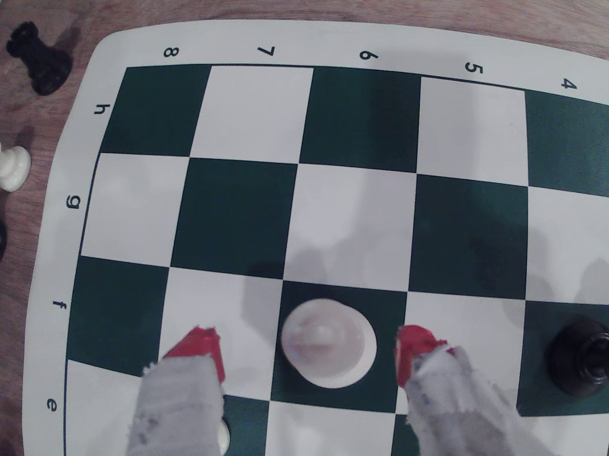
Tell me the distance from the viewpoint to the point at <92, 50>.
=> 18.9cm.
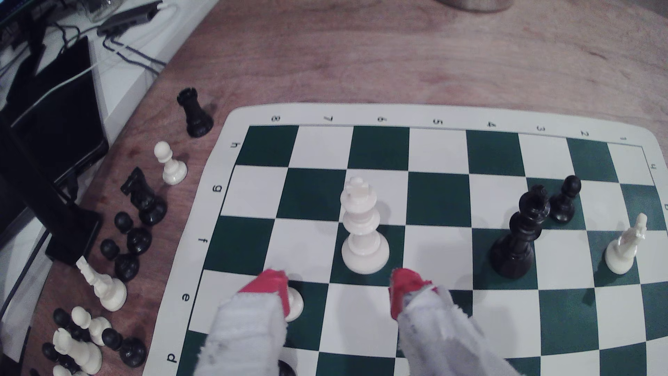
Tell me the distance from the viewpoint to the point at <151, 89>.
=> 34.0cm.
